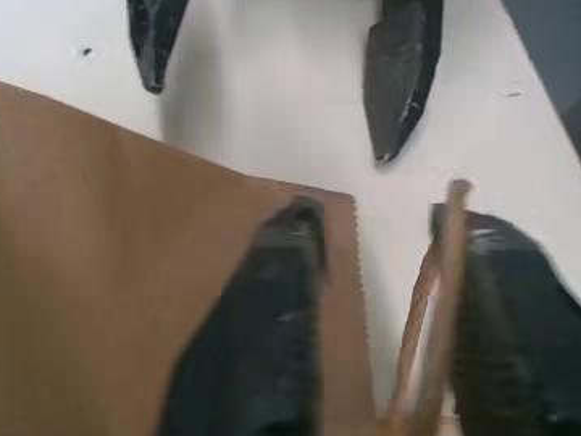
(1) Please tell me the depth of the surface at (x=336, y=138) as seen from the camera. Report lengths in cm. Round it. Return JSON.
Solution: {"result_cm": 21}
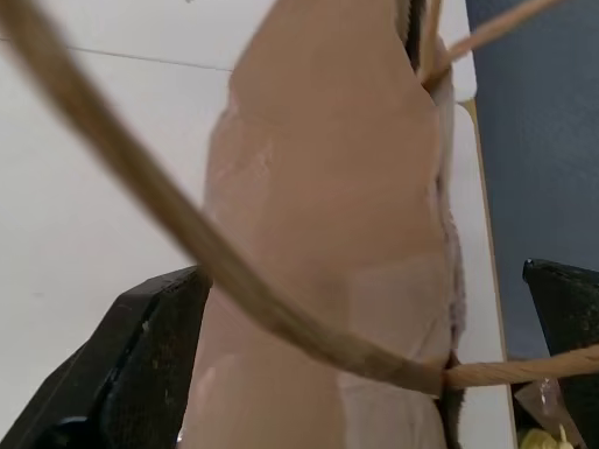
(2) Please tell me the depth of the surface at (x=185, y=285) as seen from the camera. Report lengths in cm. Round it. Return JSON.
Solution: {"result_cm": 9}
